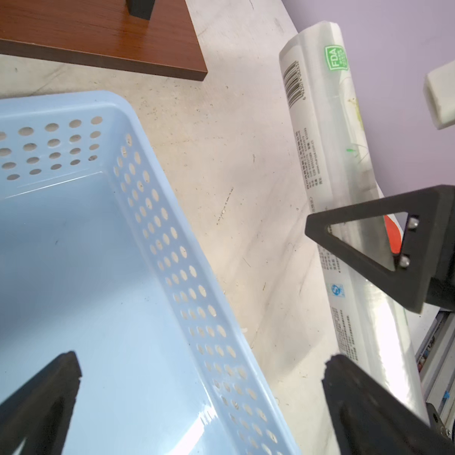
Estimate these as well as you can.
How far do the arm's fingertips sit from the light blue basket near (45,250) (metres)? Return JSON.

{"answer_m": 0.172}

